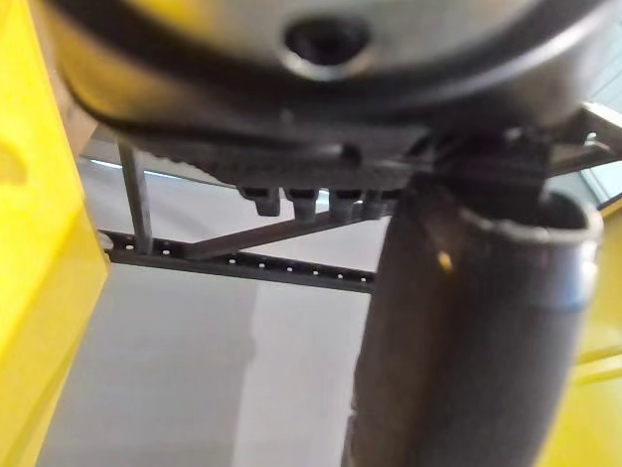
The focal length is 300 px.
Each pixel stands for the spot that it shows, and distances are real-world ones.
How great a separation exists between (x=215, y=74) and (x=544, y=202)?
0.056 metres

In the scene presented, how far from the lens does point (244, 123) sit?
49mm

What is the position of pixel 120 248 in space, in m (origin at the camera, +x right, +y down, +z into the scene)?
(-0.350, 0.029, 0.565)

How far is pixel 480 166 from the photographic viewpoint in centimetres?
5.2

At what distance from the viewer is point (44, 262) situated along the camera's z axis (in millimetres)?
354

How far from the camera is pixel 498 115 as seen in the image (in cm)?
4.8

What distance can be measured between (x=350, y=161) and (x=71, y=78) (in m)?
0.047

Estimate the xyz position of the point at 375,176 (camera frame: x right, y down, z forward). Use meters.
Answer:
(0.014, -0.012, 0.063)

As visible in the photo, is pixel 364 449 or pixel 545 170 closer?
pixel 545 170

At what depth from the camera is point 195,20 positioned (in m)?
0.042

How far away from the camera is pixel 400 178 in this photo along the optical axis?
62 millimetres

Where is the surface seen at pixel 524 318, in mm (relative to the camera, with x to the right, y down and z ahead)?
(32, 13, 42)

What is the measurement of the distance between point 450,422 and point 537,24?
6.3 centimetres

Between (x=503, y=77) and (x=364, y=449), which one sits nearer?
(x=503, y=77)

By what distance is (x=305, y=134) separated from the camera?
50 mm

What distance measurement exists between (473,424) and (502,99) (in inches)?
2.12

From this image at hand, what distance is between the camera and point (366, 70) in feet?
0.146

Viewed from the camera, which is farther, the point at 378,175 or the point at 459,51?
the point at 378,175

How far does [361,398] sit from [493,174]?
0.059 metres

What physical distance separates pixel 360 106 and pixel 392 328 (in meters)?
0.041

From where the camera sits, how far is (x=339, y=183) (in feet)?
0.224
